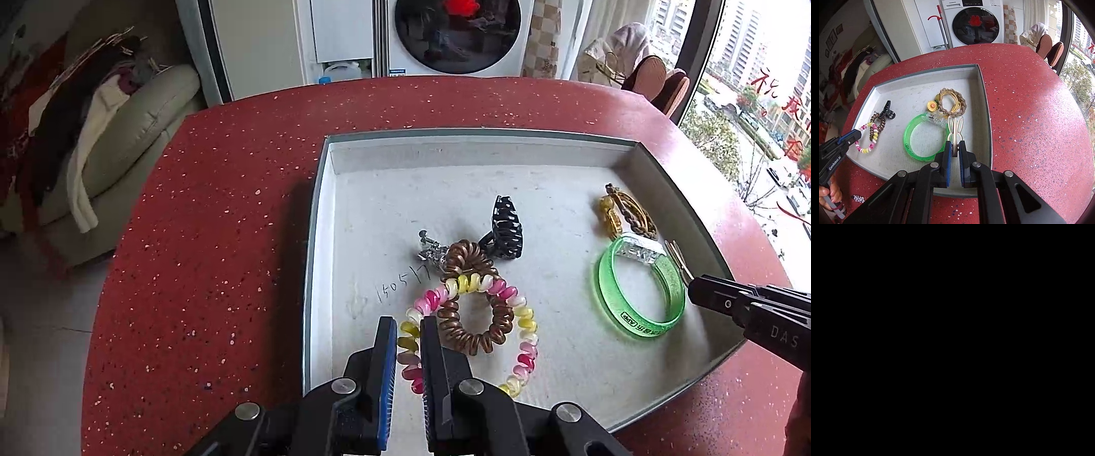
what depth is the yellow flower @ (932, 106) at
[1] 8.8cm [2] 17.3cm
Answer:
2
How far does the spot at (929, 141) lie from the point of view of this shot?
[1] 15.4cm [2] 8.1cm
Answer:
1
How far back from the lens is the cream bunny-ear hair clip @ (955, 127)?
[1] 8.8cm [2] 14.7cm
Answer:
2
